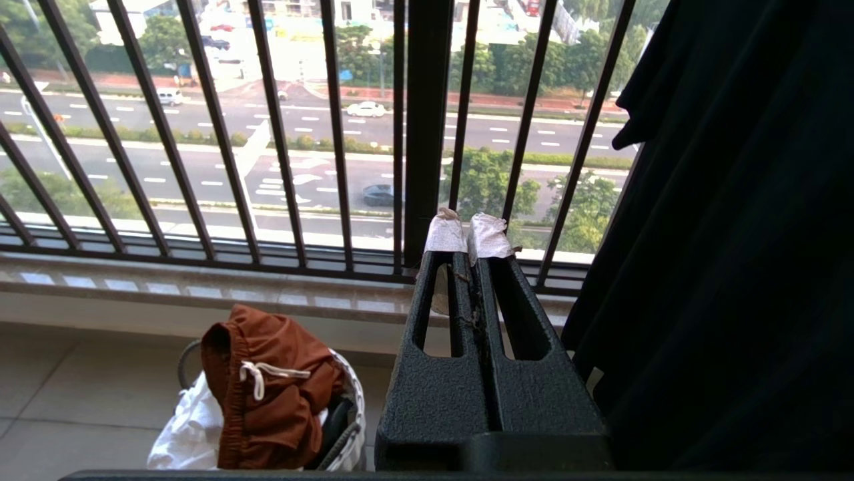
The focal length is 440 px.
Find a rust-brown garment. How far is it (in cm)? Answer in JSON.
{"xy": [271, 438], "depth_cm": 76.1}
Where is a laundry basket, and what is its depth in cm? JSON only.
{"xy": [345, 456], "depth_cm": 80.8}
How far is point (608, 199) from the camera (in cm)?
102.2
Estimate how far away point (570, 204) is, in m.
1.028
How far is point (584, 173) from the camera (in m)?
0.969
